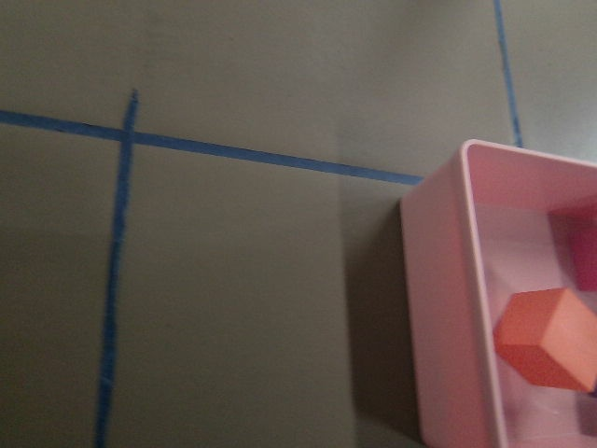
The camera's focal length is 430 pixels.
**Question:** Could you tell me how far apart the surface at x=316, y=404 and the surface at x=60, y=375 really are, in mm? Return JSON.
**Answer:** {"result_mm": 189}

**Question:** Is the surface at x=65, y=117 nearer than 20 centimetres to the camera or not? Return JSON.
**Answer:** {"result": false}

